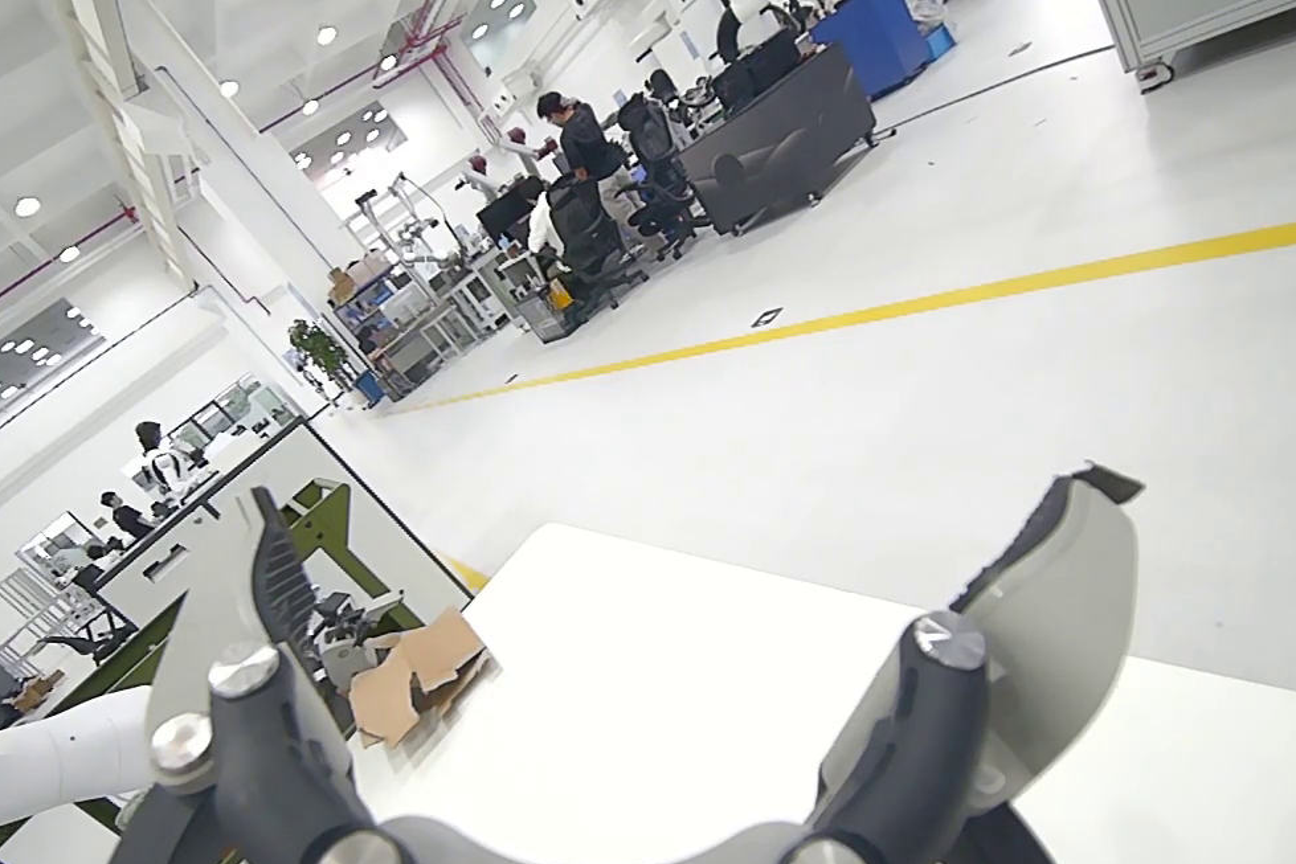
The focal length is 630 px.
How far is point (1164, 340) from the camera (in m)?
1.242
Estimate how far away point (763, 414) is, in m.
1.908
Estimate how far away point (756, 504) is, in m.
1.605
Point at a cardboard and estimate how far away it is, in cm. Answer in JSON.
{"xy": [426, 667], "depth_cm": 64.5}
